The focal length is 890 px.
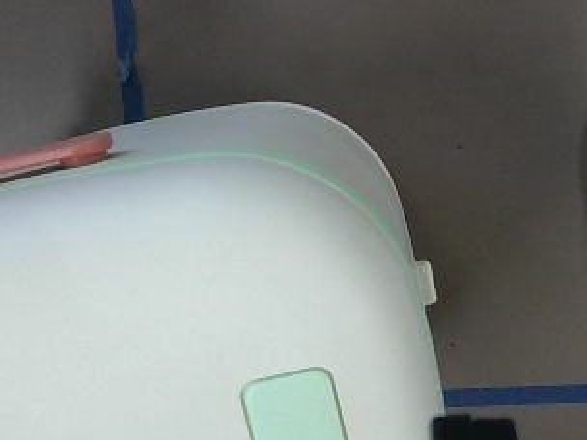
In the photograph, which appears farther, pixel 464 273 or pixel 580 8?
pixel 464 273

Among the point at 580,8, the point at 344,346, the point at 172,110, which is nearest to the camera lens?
the point at 344,346

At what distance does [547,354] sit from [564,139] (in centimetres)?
10.9

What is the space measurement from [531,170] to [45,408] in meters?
0.25

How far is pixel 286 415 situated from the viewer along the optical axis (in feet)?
0.84

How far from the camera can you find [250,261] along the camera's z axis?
251 mm

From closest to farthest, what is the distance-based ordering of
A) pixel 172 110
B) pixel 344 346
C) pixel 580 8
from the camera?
pixel 344 346, pixel 580 8, pixel 172 110

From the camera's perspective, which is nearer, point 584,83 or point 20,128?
point 584,83

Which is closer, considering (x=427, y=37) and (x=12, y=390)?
(x=12, y=390)

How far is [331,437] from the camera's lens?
25.8cm

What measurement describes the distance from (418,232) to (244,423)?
192mm

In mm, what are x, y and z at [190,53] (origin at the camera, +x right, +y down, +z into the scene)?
(-47, -77, 417)

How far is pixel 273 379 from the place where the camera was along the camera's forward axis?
0.26 meters

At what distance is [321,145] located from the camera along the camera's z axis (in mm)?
323

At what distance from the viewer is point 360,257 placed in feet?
0.84

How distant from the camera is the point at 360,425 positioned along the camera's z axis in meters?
0.26

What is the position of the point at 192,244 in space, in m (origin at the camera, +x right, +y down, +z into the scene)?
(-0.027, 0.006, 0.253)

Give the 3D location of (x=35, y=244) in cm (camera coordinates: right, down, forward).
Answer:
(-7.0, 0.6, 25.8)

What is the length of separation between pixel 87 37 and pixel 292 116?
11.1 centimetres

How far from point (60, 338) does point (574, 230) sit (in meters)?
0.26

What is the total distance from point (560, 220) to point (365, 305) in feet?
0.66

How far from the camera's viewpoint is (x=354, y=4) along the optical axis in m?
0.40

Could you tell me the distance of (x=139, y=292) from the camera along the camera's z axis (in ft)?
0.83
